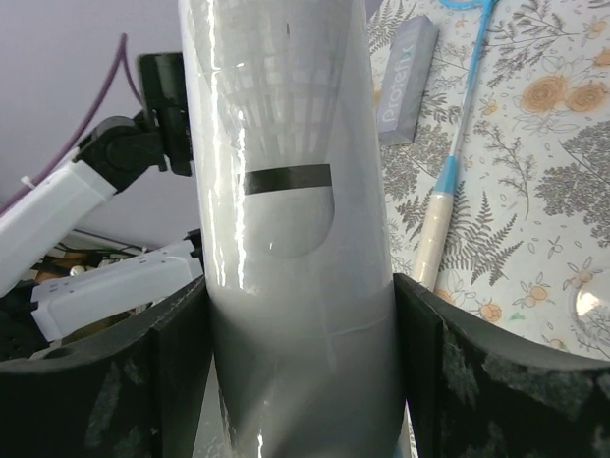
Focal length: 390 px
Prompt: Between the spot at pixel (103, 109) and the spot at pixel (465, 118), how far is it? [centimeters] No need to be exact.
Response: About 57 cm apart.

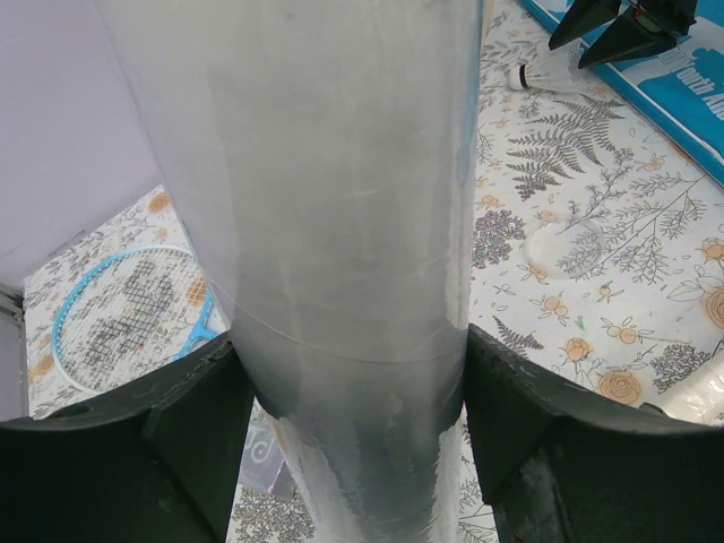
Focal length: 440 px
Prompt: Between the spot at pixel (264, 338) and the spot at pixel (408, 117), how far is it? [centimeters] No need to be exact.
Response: About 5 cm apart.

